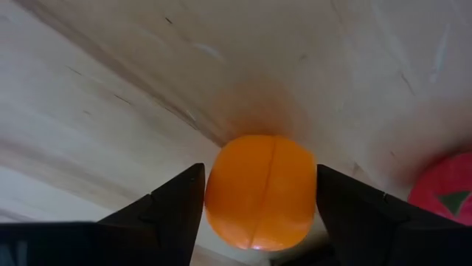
Compute the depth of the orange fruit in camera coordinates. Answer in m. Round it. Leave out the unit.
=> 0.09
